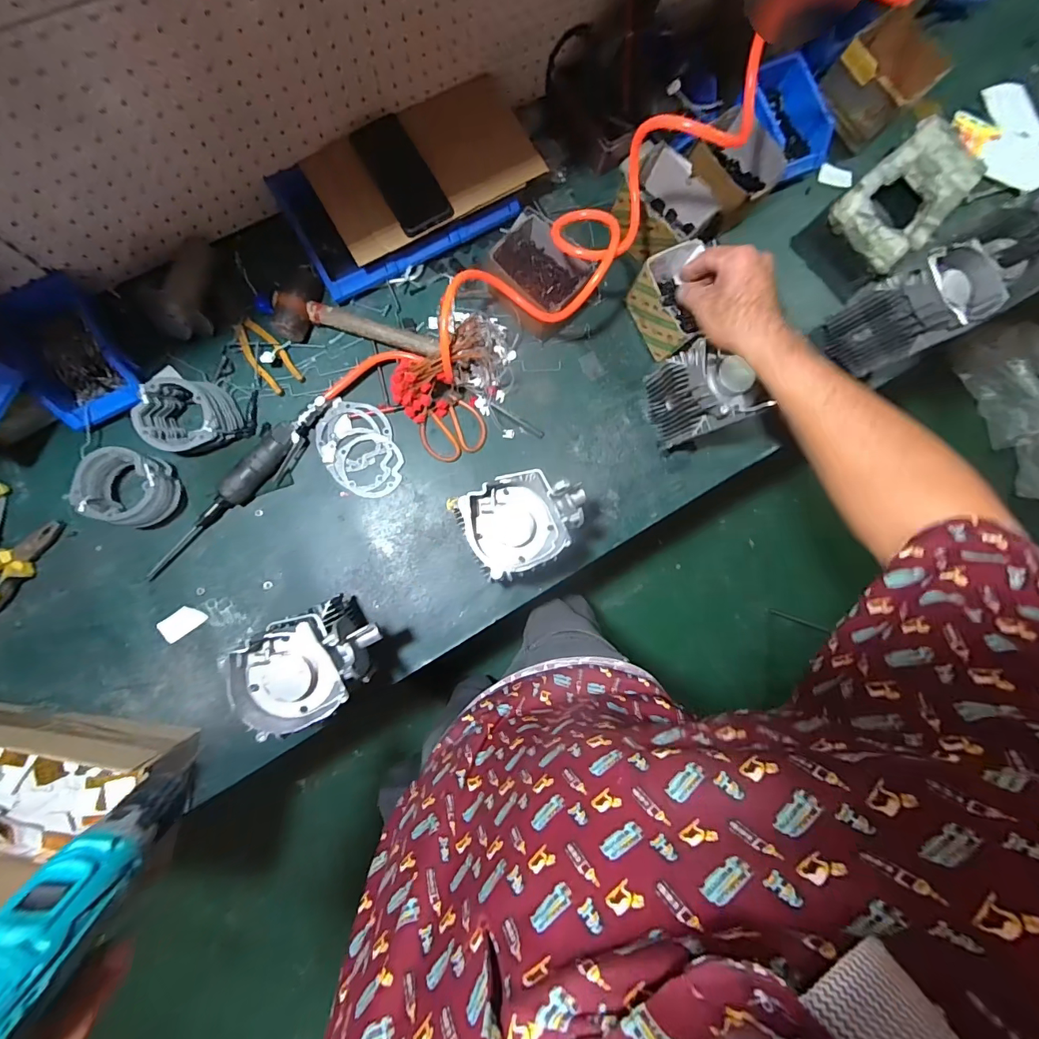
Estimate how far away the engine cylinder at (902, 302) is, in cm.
75.0
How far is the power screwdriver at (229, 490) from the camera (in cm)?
68.5
